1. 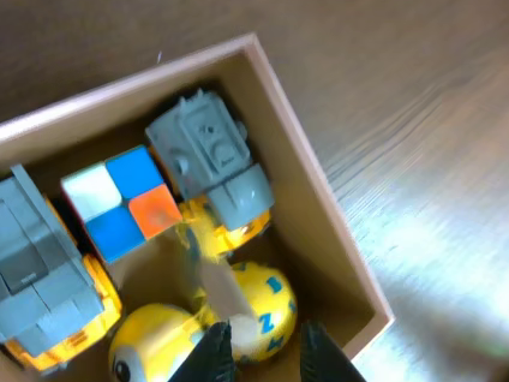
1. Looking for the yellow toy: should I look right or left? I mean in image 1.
Left.
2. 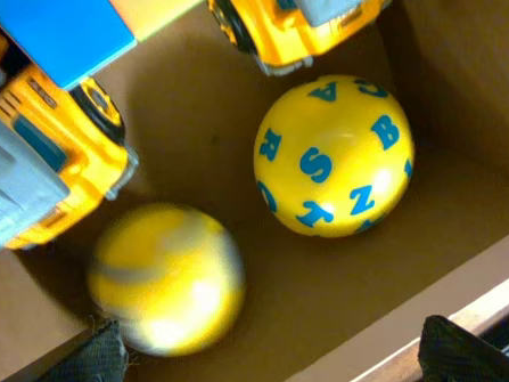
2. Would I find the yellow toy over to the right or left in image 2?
Right.
